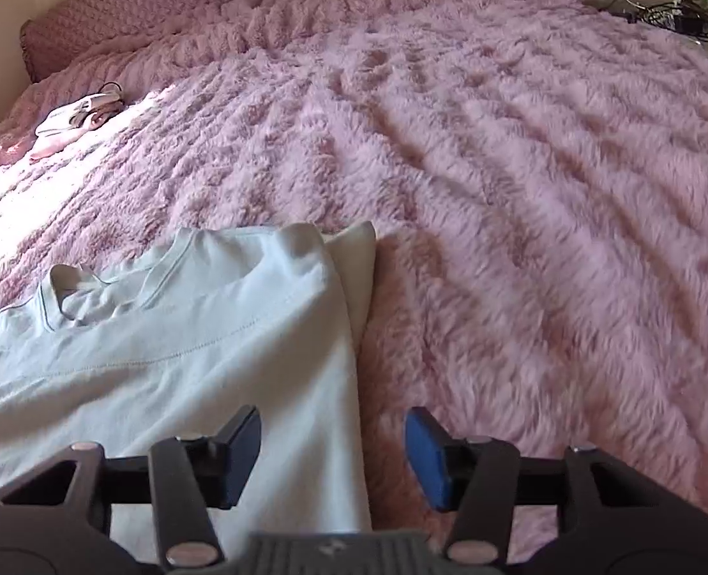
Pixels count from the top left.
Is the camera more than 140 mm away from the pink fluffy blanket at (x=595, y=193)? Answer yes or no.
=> Yes
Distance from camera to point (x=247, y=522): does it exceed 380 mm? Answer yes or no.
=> No
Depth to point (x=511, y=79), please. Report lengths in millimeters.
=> 529
